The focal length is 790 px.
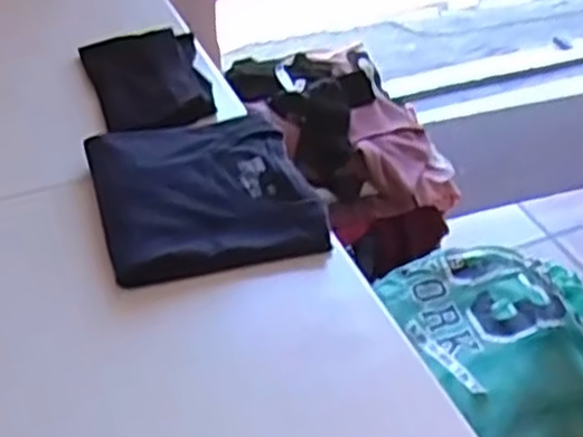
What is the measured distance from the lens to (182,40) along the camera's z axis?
112.9cm

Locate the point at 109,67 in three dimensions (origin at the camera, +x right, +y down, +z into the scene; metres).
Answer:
(-0.234, -0.194, 1.015)

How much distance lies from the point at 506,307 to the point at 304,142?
46.3 centimetres

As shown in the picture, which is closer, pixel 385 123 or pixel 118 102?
pixel 118 102

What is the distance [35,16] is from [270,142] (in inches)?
21.25

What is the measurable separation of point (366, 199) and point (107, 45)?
0.496m

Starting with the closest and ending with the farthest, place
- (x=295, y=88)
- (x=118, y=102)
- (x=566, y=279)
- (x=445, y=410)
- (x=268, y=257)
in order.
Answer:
1. (x=445, y=410)
2. (x=268, y=257)
3. (x=118, y=102)
4. (x=566, y=279)
5. (x=295, y=88)

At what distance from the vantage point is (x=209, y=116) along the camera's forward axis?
0.983 metres

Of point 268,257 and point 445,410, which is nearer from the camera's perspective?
point 445,410

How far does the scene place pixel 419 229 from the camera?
4.437 feet

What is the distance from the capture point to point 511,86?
2333mm

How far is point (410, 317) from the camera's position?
1008 millimetres

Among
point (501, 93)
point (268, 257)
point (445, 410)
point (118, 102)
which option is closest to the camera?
point (445, 410)

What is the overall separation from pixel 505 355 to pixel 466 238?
1.105m

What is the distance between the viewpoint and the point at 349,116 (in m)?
1.328

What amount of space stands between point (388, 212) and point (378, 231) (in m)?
0.037

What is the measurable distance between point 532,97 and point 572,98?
0.170 meters

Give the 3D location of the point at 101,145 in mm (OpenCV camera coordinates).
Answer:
(-214, -82, 886)

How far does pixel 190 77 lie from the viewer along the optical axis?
104.2cm

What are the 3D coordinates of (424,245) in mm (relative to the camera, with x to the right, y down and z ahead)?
(232, 47, 1364)

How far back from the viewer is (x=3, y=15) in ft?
3.996

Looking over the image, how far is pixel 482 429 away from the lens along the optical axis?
0.867m

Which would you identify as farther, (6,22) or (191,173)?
(6,22)
